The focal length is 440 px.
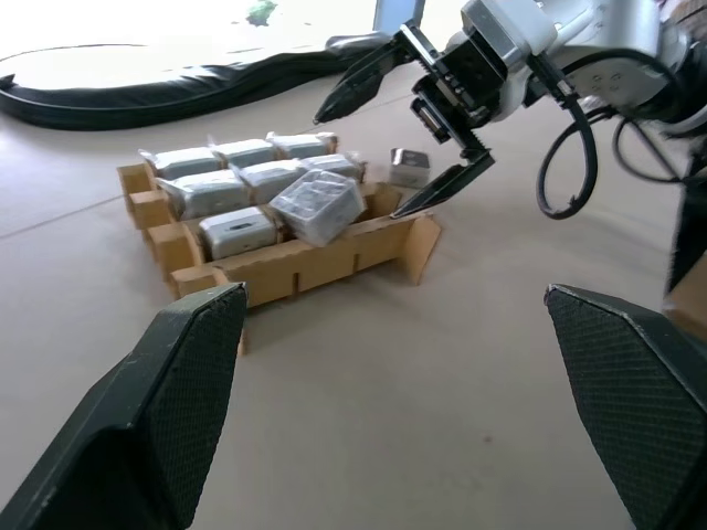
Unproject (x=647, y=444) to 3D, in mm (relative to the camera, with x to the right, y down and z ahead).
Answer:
(46, 28, 68)

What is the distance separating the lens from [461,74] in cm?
27.0

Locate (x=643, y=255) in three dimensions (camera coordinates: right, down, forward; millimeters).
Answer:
(255, -11, 378)

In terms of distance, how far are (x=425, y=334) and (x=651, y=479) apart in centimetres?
20.0

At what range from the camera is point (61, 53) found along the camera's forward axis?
0.47 meters

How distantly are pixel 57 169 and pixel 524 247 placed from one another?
1.259ft

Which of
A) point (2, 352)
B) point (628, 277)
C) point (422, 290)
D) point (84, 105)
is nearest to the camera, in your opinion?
point (2, 352)

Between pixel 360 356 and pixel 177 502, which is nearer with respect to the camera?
pixel 177 502

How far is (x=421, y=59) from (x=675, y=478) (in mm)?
276

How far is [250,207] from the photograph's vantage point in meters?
0.29

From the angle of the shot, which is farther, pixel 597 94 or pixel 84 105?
pixel 84 105

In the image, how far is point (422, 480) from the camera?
190 mm

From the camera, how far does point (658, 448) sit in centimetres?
6.5

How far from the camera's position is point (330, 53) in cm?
62.5

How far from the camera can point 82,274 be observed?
26.0 cm

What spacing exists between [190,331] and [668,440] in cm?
7.5

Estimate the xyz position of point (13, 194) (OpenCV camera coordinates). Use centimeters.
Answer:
(-24.4, -5.3, 30.8)

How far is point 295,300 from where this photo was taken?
0.898 feet

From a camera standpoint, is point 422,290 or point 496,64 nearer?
point 496,64

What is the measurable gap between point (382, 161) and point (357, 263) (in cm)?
20.0

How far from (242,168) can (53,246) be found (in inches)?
5.26

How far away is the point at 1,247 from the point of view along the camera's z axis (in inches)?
10.42

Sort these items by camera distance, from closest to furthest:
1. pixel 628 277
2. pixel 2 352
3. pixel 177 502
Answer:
pixel 177 502 < pixel 2 352 < pixel 628 277
